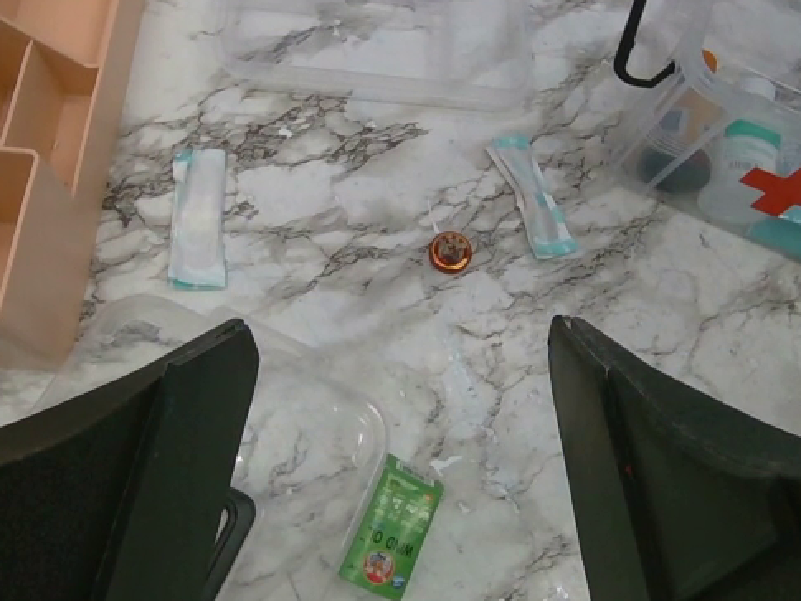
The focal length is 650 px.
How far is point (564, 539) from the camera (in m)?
0.352
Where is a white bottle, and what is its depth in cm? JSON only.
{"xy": [725, 200], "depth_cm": 41.4}
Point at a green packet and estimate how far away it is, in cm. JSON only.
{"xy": [395, 524], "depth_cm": 32.1}
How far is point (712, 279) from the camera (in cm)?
42.6
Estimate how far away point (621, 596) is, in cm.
9.6
